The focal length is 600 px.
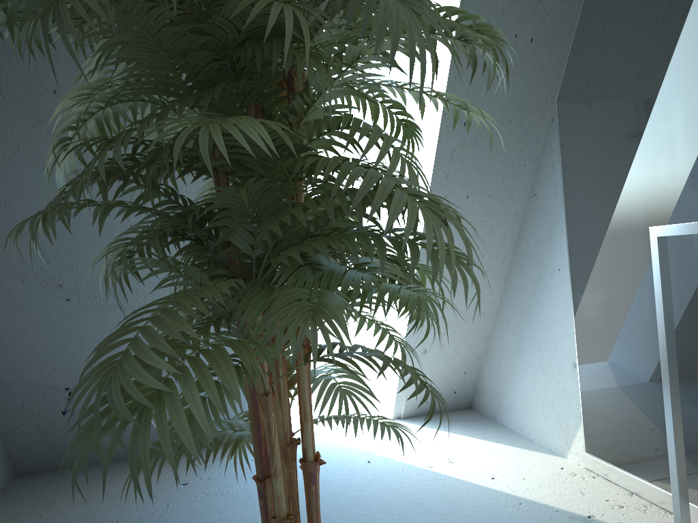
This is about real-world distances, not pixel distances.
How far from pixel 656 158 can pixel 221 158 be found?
4.26ft

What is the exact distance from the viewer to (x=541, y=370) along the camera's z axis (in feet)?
8.15

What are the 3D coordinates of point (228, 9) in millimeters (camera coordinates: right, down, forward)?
(-155, -325, 781)

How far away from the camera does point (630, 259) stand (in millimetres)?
1906

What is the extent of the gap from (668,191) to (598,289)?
0.46 meters

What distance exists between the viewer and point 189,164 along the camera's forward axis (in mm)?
1105

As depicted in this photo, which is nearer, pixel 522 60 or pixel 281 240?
pixel 281 240

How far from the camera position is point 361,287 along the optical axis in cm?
97

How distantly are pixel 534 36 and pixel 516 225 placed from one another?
2.58ft

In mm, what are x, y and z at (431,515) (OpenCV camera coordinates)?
(264, 817, 1944)

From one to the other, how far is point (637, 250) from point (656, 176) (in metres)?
0.24

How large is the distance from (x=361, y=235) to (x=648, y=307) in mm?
1340

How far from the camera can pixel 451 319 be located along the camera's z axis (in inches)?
110

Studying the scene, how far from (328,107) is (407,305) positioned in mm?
501

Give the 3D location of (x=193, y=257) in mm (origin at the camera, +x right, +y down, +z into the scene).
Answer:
(-333, -10, 1300)

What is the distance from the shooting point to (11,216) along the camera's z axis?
201 cm

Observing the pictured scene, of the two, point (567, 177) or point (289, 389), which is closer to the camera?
point (289, 389)

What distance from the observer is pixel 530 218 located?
8.11ft

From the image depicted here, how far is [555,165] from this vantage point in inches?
89.2

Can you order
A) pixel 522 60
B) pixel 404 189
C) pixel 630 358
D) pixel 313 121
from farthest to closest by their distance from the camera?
pixel 522 60 > pixel 630 358 > pixel 313 121 > pixel 404 189

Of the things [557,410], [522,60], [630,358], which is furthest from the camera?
[557,410]

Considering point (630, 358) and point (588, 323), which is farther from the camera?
point (588, 323)

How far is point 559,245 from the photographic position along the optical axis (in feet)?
7.48
